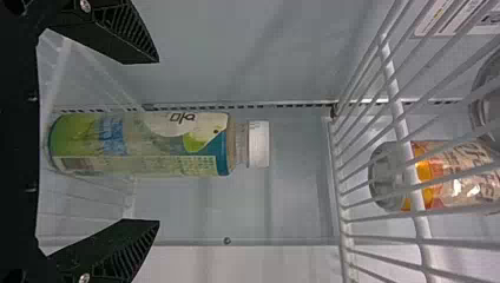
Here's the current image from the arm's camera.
Question: Whats the length of the bottle @ (165,144)
Measure in centimetres.
Answer: I'd put the bottle @ (165,144) at 17 cm.

Question: will need to grip the bottle @ (165,144), how wide is it
Measure in centimetres.
Answer: Just about 5 cm.

Question: Depth of the bottle @ (165,144) from the viewer (centimetres)?
Answer: Somewhere near 20 cm.

